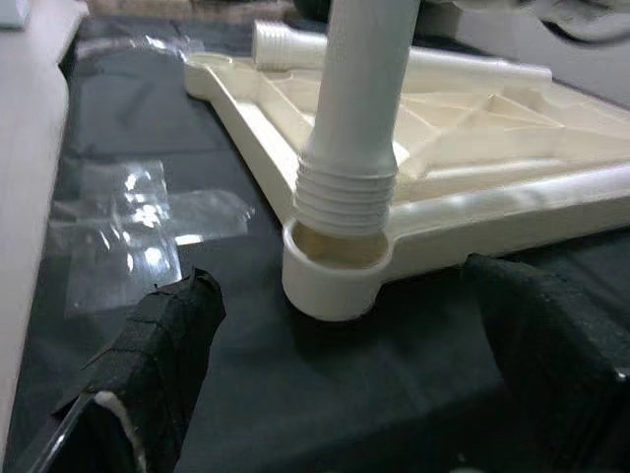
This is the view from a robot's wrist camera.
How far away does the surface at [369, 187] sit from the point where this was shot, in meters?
Estimated at 0.153 m.

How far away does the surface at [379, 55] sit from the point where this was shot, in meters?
Estimated at 0.133 m.

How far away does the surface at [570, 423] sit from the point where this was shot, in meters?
Estimated at 0.066 m.

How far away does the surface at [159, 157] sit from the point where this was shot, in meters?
Estimated at 0.303 m.

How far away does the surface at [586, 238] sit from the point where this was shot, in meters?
Estimated at 0.283 m.

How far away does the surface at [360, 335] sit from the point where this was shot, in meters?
Estimated at 0.188 m.

